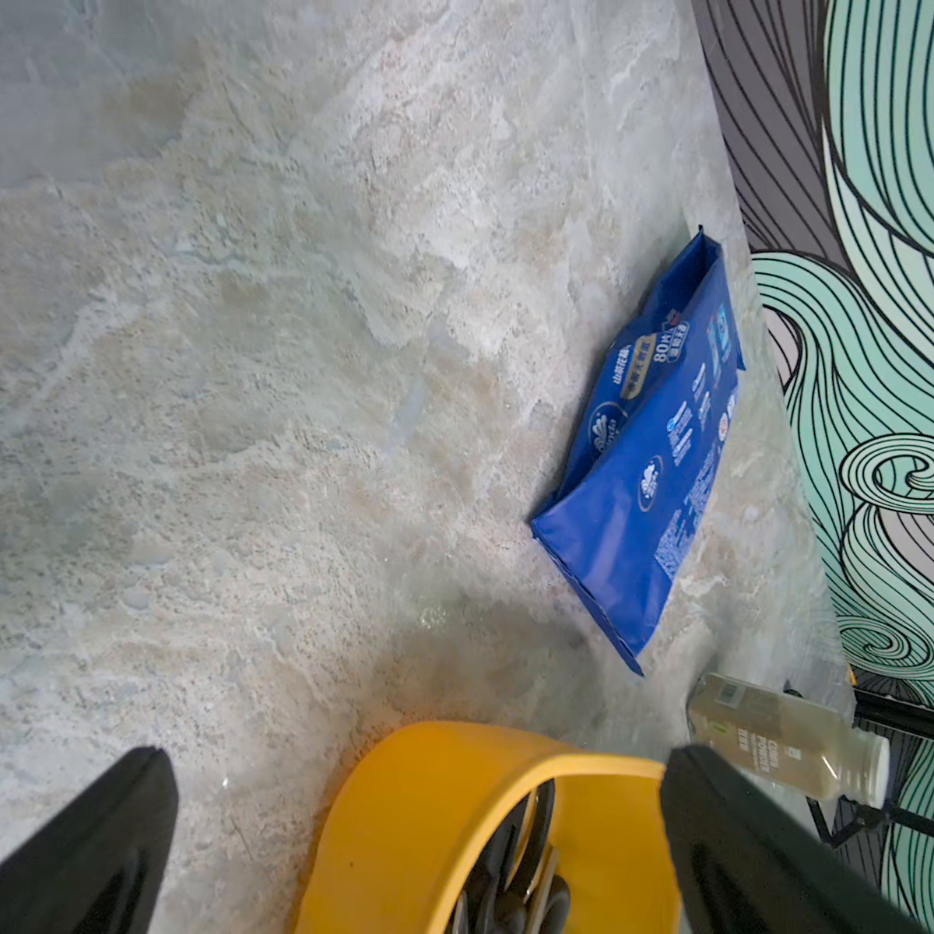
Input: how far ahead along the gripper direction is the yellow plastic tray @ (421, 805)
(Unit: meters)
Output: about 0.033 m
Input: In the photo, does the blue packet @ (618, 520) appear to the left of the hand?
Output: no
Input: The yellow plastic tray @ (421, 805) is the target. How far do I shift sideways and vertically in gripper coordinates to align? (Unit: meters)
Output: right 0.001 m and down 0.060 m
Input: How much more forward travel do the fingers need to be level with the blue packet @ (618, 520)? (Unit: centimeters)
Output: about 15.7 cm
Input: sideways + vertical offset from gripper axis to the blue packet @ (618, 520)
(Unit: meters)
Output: right 0.098 m and down 0.046 m
